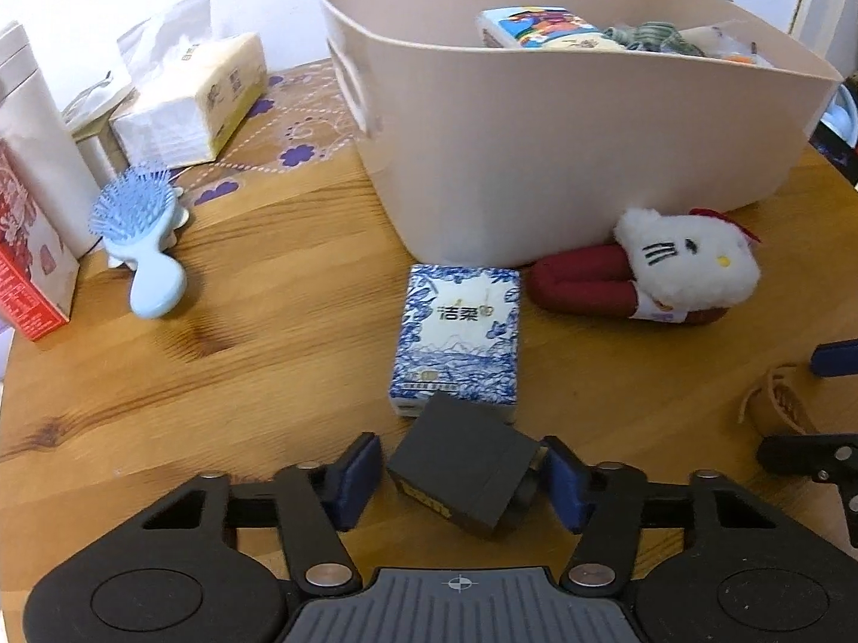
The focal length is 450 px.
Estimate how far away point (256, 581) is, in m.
0.06
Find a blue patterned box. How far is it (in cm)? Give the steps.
Position in the image: (457, 348)
Endpoints: (399, 339), (516, 345)
Span in the image = √((516 − 399)² + (345 − 339)²) = 117 px
True span ≈ 4.5 cm
Depth = focal length × true span / span in the image = 450 × 4.5 / 117 = 17.3 cm
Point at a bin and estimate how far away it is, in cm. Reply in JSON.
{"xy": [497, 156], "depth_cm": 14.4}
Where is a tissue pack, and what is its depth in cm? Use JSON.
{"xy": [178, 118], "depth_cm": 22.9}
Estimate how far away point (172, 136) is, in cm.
24.0
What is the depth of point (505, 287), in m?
0.19
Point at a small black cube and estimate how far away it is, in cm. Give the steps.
Position in the image: (460, 461)
Endpoints: (409, 429), (529, 502)
Span in the image = √((529 − 409)² + (502 − 429)²) = 140 px
True span ≈ 4.2 cm
Depth = focal length × true span / span in the image = 450 × 4.2 / 140 = 13.5 cm
